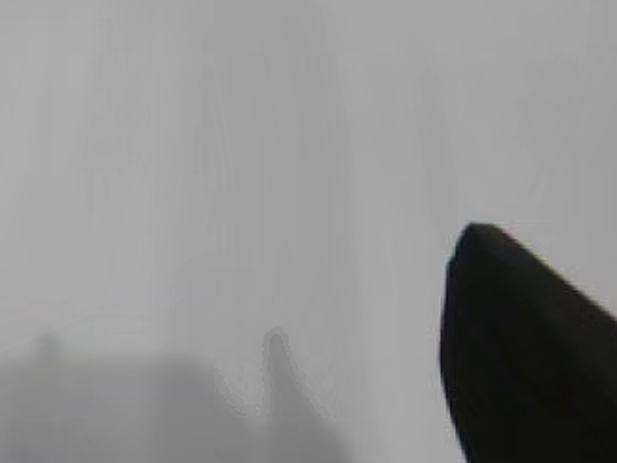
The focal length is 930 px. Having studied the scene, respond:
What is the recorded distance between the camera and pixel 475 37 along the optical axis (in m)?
0.345

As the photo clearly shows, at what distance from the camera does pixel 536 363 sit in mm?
97

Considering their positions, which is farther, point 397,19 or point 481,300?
point 397,19

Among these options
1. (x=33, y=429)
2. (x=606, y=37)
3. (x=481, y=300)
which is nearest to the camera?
(x=481, y=300)

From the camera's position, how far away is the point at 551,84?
1.106ft

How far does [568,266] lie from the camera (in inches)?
11.83

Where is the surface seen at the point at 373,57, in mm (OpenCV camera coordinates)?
(24, -63, 335)

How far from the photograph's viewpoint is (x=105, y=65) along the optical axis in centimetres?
32.0

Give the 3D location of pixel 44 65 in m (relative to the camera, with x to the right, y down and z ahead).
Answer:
(-0.093, -0.058, 0.317)

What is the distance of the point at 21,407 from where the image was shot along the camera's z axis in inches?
10.18

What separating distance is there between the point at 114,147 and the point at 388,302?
101 mm

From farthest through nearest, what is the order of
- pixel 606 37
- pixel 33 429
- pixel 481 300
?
pixel 606 37, pixel 33 429, pixel 481 300

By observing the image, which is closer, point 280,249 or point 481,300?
point 481,300

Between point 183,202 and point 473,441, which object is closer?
point 473,441

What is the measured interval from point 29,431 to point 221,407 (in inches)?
2.05

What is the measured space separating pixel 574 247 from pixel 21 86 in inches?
7.44

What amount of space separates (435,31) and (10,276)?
6.93 inches

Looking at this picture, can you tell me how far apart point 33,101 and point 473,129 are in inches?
5.94

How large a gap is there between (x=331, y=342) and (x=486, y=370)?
0.170m

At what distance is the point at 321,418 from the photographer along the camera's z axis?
26.7 centimetres

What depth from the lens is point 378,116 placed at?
1.055 feet

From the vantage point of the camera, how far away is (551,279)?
0.106 meters

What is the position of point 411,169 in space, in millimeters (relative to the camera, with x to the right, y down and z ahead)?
(34, -21, 312)
